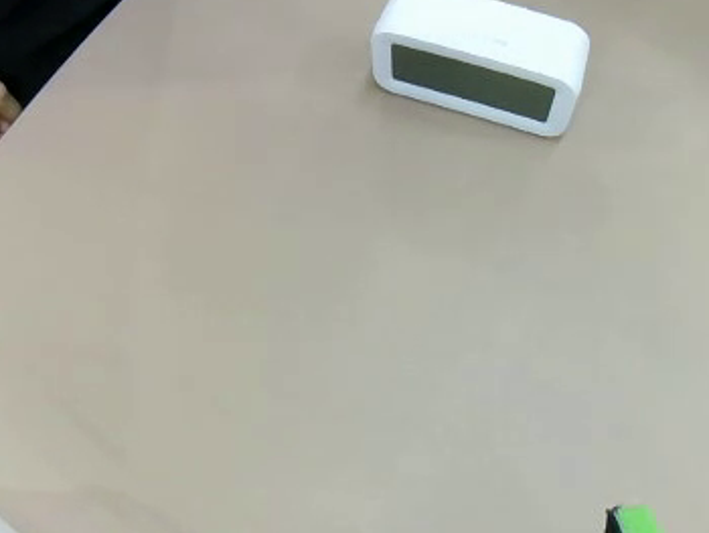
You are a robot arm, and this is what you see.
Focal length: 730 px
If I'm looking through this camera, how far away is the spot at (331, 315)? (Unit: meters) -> 0.45
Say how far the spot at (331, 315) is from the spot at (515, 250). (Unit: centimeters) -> 12
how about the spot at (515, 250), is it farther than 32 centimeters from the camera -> yes
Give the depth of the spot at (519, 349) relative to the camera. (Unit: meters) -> 0.44
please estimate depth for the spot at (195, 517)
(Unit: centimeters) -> 41
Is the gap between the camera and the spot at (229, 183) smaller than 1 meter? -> yes
